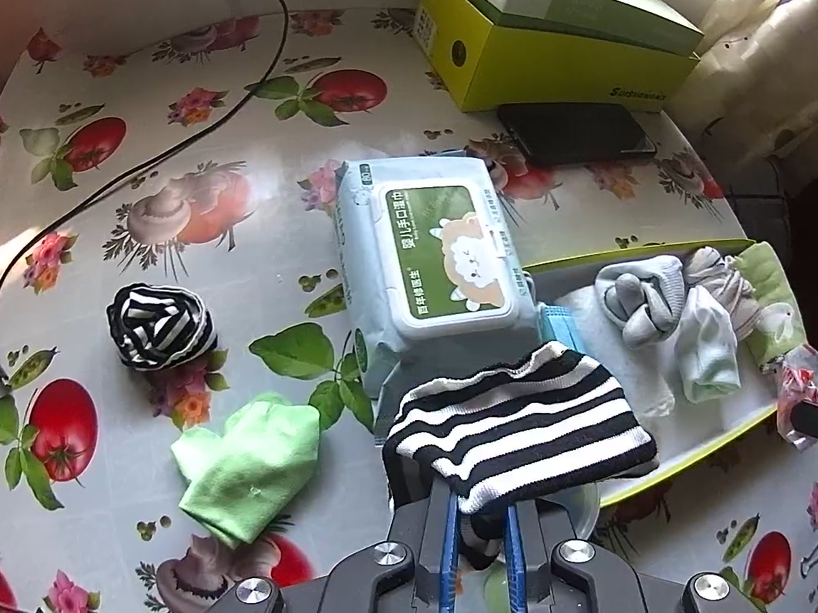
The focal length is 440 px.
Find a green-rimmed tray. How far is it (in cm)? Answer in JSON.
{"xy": [686, 423], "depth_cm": 30.4}
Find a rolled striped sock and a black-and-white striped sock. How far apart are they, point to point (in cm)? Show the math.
Rolled striped sock: pixel (159, 327), depth ≈ 20.3 cm
Black-and-white striped sock: pixel (522, 427), depth ≈ 11.3 cm
Gap in the image plane ≈ 19.6 cm
Depth gap = 20.3 - 11.3 = 9.0 cm
Distance = sqrt(gap in the image plane^2 + depth gap^2) = sqrt(19.6^2 + 9.0^2) = 21.6 cm
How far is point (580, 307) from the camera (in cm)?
28.4
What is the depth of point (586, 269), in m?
0.291
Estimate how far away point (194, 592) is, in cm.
18.6
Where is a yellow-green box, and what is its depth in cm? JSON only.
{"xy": [550, 50], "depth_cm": 30.5}
